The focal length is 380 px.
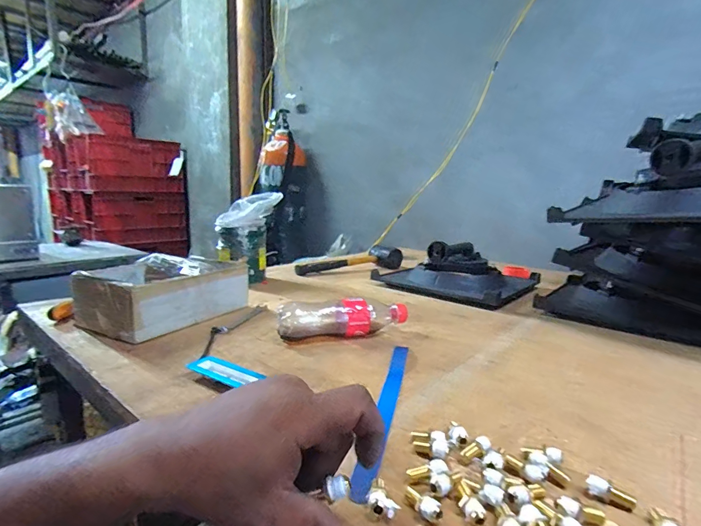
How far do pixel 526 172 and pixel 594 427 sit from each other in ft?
3.701

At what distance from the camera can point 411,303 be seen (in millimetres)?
758

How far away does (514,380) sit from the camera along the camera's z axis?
1.455 feet

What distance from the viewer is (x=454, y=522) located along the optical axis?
0.245m

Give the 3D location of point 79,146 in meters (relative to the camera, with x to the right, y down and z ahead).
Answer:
(-1.498, -0.647, 2.128)

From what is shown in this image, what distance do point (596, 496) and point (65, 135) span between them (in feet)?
9.321

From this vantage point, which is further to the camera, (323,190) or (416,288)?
(323,190)

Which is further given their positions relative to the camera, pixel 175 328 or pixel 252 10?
pixel 252 10

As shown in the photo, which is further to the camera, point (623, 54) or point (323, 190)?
point (323, 190)

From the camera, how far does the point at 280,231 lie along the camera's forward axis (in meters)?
1.655

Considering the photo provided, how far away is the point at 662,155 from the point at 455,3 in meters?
1.222

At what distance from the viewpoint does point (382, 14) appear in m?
1.567

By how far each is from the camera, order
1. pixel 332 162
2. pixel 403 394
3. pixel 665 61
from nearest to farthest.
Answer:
1. pixel 403 394
2. pixel 665 61
3. pixel 332 162

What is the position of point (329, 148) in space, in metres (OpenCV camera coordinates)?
(-0.097, -0.514, 1.733)

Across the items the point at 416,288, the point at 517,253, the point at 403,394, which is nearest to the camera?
the point at 403,394

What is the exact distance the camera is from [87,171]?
82.09 inches

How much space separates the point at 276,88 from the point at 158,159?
83.6 cm

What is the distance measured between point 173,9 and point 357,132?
1594 mm

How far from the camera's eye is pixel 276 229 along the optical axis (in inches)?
65.05

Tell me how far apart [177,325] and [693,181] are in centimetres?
76.6

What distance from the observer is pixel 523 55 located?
3.720 feet

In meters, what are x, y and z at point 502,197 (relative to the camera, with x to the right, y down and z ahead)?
(0.550, -0.236, 1.391)

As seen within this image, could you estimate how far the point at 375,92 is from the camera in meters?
1.644
